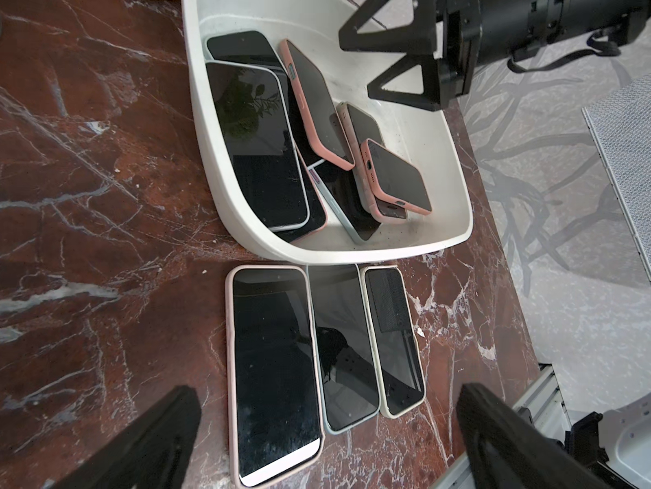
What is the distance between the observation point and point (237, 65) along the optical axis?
0.251 meters

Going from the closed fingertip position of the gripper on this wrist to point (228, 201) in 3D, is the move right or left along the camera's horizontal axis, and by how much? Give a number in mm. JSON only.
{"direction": "left", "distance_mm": 60}

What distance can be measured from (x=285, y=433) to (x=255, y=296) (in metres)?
0.102

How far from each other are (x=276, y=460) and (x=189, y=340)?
10.5 centimetres

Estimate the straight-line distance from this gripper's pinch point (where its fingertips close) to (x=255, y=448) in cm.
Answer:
14.3

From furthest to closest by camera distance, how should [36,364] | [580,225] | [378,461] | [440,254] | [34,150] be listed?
1. [580,225]
2. [440,254]
3. [378,461]
4. [34,150]
5. [36,364]

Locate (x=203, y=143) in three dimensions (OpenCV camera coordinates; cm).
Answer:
(-8.3, -6.4, 18.6)

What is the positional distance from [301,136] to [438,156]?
0.757 ft

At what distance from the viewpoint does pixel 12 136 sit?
170mm

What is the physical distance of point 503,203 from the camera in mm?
704

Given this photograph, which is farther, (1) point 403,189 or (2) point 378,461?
(1) point 403,189

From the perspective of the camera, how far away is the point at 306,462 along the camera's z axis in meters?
0.216

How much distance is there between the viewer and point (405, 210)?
1.190 feet

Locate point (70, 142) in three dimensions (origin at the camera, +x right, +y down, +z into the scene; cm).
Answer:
(-17.4, -6.5, 18.8)

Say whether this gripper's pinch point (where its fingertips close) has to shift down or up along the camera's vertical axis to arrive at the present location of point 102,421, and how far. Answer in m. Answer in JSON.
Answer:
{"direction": "down", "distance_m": 0.047}

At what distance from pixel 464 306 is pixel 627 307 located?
1.233 ft

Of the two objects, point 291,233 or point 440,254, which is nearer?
point 291,233

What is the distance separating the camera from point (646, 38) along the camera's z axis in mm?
524

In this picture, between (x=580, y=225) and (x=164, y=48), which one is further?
(x=580, y=225)

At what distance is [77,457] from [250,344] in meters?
0.107

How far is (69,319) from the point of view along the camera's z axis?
16.4cm

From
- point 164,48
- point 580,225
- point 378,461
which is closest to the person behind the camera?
point 164,48

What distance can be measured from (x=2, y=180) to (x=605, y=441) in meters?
0.590

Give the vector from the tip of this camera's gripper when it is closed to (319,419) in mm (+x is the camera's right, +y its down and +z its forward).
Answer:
(-6, 89, 137)

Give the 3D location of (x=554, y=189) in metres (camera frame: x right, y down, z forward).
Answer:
(0.529, -0.119, 0.626)

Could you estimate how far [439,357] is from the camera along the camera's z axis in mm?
377

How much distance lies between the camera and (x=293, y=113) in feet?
0.977
